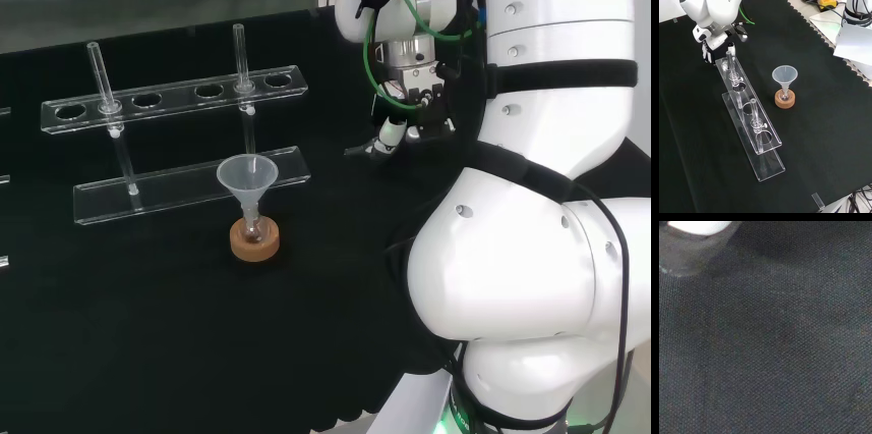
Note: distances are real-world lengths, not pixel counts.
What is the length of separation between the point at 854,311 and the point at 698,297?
0.165 ft

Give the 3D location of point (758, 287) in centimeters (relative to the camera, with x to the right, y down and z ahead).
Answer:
(-0.2, -1.3, 13.5)

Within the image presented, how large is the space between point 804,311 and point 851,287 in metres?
0.018

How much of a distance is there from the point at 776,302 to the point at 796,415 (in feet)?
0.121

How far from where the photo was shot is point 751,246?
0.463 ft

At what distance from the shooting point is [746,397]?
0.392 ft

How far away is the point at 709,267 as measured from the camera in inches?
5.39

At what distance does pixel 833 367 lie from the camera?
0.124 m

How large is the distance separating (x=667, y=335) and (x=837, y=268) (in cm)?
6.0

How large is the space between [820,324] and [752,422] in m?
0.037

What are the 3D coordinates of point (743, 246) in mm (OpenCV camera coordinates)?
(-8, -28, 141)

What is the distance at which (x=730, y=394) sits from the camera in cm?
12.0

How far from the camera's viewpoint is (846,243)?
14.3 cm

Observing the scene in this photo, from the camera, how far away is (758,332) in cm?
12.8

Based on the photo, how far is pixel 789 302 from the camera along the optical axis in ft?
0.435

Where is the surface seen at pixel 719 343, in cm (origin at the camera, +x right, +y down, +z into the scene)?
(-1.4, 0.5, 12.6)

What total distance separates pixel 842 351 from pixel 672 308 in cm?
5.5

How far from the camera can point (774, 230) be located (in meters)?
0.144
